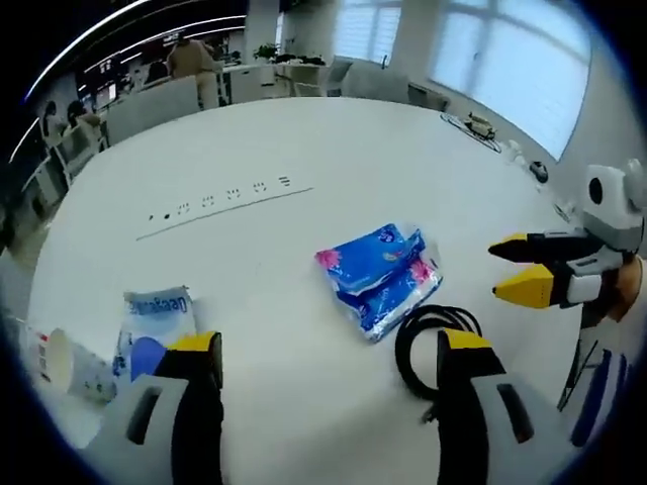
Less than 68 cm between the lens and the point at (208, 208)? Answer: Yes
For this image, determine the depth of the point at (163, 264). Round it. Answer: It's about 21 cm away.
How far apart, point to point, are the point at (452, 112) and the point at (425, 176)? Round it. Answer: Close to 212 cm.
In this image, which is closer: the point at (452, 112) or the point at (425, 176)? Answer: I'd say the point at (425, 176).
Which would the camera see as farther away: the point at (502, 199) or the point at (215, 77)? Answer: My answer is the point at (215, 77).
camera to the point at (423, 95) distance pls
Round it. Answer: 152 cm.
how far is the point at (502, 199) from the point at (163, 264) in real life
Round it. Answer: My estimate is 74 cm.
